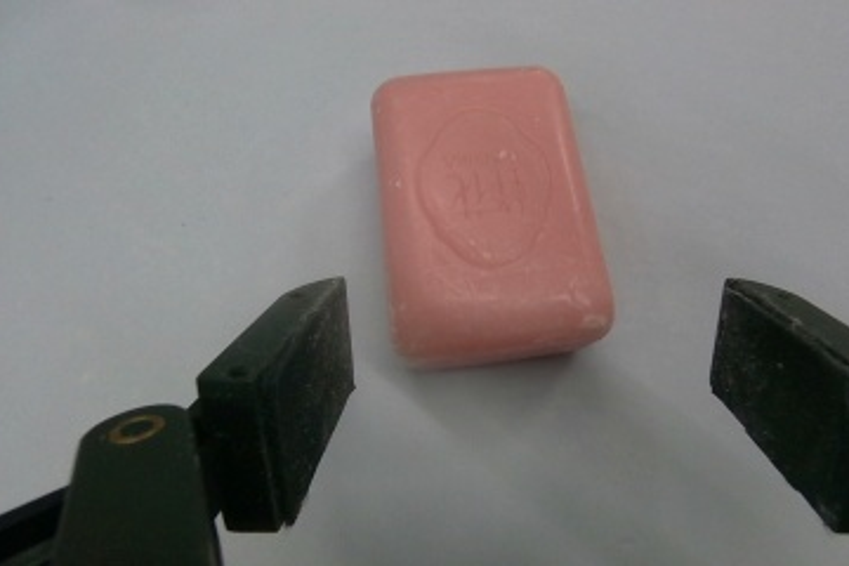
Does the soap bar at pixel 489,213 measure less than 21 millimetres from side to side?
No.
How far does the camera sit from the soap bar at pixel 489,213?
~11.9 centimetres.
